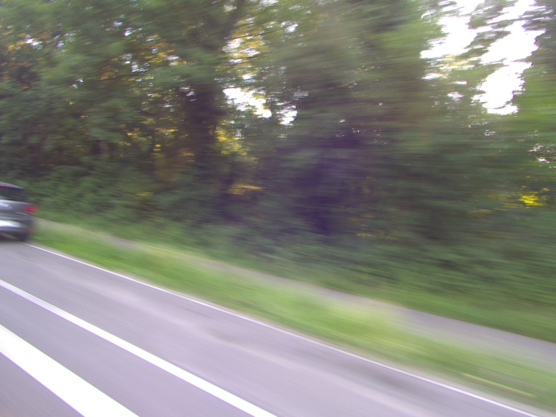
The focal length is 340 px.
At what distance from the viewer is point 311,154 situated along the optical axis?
8.72m

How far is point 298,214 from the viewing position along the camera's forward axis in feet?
37.9

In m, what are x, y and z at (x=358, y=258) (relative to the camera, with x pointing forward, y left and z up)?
(9.24, -2.21, -1.31)

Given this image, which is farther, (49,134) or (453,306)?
(49,134)

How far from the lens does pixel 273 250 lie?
10.7m

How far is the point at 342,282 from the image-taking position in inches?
339

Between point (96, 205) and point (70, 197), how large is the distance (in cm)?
199

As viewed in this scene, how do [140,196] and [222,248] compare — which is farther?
[140,196]

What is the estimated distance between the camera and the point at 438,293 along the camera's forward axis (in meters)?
8.25

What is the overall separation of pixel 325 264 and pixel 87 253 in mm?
6358

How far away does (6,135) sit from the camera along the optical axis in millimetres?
18413

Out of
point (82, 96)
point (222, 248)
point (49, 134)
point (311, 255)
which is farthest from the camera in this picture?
point (49, 134)

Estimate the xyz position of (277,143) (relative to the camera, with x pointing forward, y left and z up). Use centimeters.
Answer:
(1019, -1, 183)

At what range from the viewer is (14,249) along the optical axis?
321 inches

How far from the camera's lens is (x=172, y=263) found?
726cm

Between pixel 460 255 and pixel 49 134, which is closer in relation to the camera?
pixel 460 255

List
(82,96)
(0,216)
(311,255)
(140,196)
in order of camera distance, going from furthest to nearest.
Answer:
(140,196) → (82,96) → (311,255) → (0,216)

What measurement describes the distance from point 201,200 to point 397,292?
966 cm

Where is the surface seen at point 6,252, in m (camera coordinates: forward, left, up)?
(7.82, 5.97, -0.93)

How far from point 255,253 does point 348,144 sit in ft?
15.2

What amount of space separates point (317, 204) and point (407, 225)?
9.54 feet

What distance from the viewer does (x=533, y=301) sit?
24.2 feet

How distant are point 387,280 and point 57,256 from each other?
817 centimetres
